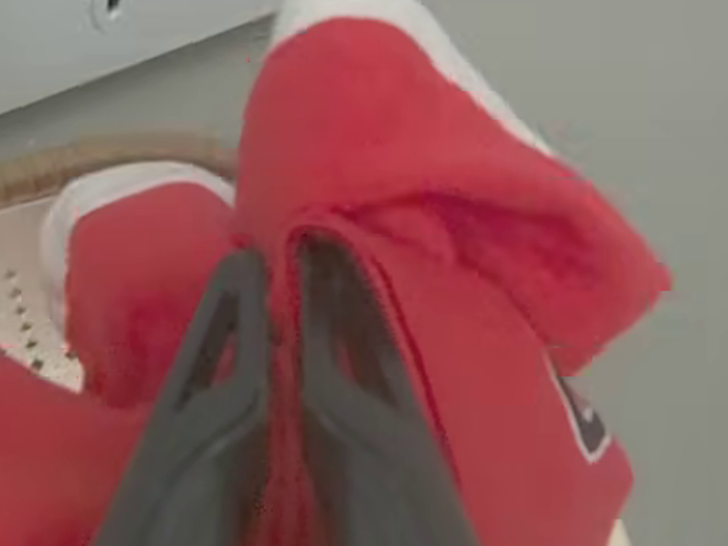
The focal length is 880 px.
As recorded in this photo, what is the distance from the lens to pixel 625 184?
0.42m

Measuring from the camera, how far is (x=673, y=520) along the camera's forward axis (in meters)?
0.39

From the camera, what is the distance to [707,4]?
0.46 meters

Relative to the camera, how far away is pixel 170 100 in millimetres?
368

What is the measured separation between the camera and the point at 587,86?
433mm

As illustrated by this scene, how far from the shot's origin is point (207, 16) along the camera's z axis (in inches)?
13.50
